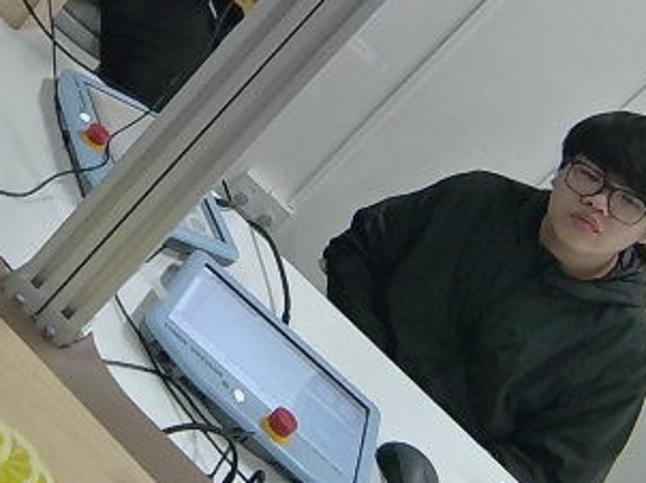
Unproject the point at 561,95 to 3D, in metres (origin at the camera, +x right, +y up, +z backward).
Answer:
(0.589, 0.367, -2.511)

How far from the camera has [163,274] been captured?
1.150m

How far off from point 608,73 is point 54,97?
64.12 inches

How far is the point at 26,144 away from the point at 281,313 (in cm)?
38.7

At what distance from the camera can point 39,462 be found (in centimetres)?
59.5

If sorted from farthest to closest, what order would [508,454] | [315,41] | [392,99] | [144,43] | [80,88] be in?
[392,99] > [508,454] > [144,43] > [80,88] > [315,41]

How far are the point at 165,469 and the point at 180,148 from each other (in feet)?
0.772

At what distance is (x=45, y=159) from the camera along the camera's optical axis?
44.78 inches

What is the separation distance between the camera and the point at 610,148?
5.088 ft

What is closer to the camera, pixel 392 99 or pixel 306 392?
pixel 306 392

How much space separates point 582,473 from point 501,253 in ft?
1.215

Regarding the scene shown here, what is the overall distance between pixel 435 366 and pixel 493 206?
0.292 meters

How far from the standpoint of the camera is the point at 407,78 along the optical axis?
255.3cm

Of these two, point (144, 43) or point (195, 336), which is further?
point (144, 43)

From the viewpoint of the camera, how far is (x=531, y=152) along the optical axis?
2.568 m

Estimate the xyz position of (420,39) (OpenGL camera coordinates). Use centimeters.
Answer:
(24.8, 51.5, -252.1)

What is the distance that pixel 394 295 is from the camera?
178.8 cm

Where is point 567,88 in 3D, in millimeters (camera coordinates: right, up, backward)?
(604, 382, -2504)

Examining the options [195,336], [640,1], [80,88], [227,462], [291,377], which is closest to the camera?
[227,462]

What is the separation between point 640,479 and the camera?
2.785 meters

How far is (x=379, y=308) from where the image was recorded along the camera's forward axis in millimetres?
1799

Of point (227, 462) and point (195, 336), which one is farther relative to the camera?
point (195, 336)

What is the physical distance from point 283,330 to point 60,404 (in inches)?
21.45
